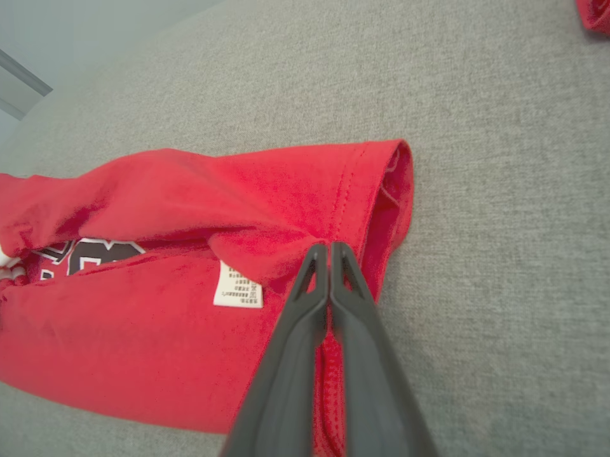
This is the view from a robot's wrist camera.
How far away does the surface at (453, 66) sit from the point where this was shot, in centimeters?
About 14.1 centimeters.

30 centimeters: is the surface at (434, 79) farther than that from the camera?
No.

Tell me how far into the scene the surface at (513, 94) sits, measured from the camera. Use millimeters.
About 122 millimeters.

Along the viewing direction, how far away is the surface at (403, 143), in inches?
About 4.6 inches.

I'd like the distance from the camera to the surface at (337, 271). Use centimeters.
About 8.6 centimeters.

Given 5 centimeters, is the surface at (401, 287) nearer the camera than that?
No.

